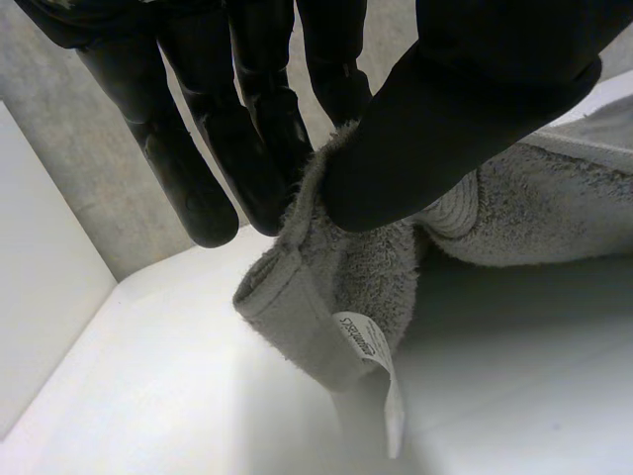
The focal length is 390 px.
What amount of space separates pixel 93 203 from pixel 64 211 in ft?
0.141

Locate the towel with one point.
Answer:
(365, 268)

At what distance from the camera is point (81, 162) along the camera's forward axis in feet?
1.985

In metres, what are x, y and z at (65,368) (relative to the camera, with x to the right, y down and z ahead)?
(-0.303, 0.154, 0.464)

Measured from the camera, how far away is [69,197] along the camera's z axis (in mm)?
613

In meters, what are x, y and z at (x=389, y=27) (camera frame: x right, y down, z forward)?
(0.116, -0.345, 0.622)

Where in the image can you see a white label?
(369, 335)

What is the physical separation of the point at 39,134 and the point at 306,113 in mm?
414

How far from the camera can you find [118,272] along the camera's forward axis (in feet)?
2.108

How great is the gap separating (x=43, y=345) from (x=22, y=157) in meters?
0.290

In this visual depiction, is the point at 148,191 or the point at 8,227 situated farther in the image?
the point at 148,191

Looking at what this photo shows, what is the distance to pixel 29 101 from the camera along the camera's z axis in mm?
580

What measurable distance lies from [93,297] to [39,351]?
0.146 metres

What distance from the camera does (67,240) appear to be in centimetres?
58.3

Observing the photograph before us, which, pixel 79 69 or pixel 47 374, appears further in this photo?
pixel 79 69

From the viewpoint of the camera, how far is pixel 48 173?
605 millimetres

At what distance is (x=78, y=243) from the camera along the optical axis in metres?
0.607

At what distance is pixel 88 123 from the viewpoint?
594 millimetres

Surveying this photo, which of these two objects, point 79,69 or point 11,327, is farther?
point 79,69
